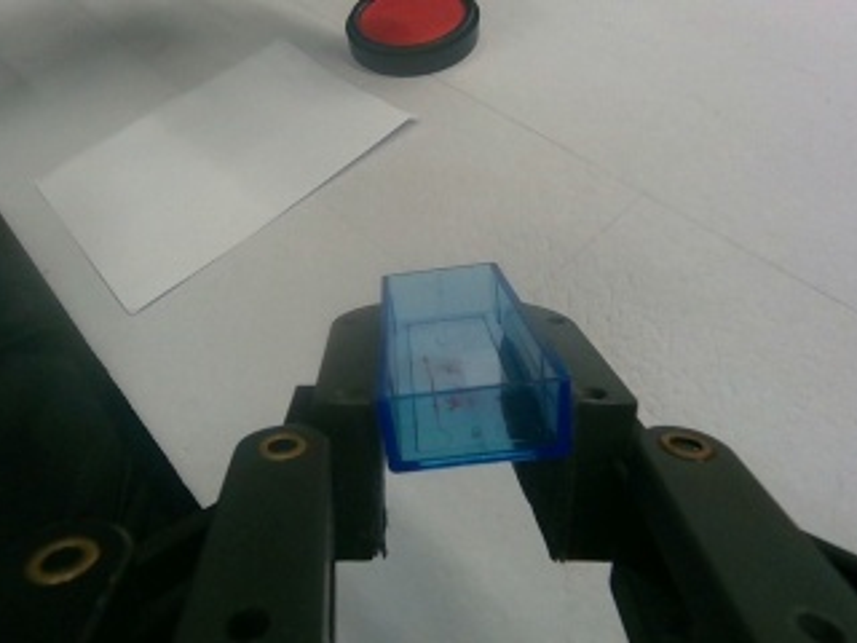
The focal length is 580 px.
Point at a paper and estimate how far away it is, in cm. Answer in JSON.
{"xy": [162, 196], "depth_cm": 26.2}
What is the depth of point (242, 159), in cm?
27.0
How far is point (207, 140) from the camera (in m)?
0.280
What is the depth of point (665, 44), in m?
0.283
